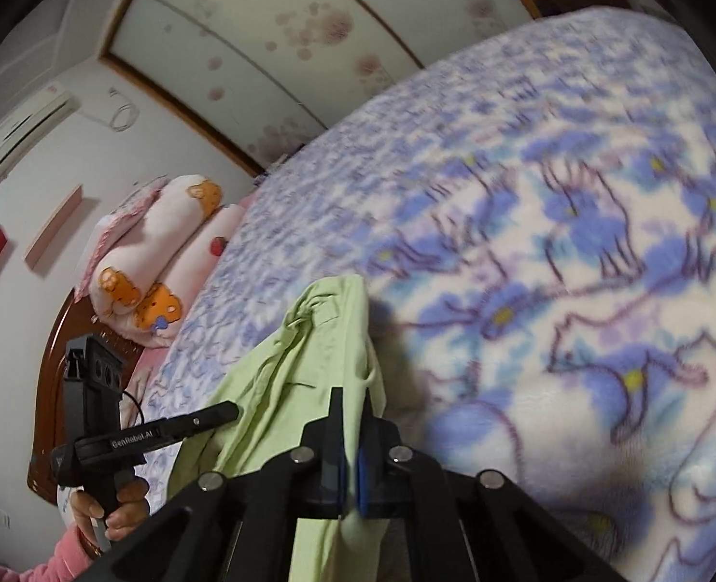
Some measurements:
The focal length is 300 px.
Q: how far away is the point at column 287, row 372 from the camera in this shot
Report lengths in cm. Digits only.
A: 22.5
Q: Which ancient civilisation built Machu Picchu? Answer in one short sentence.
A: The Inca built Machu Picchu.
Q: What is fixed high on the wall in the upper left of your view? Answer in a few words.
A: A white air conditioner
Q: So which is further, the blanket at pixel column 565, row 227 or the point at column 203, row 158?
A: point at column 203, row 158
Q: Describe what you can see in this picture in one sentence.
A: In a bedroom, a black gripper holds a light green garment over a bed with a blue and white cat-patterned cover, while a hand at the left holds another black gripper device and rolled bedding sits near the headboard.
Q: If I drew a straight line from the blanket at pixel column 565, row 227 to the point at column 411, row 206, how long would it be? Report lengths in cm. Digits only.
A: 16.4
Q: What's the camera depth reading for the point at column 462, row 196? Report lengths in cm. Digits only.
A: 25.1
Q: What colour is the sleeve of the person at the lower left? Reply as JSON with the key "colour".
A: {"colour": "pink"}
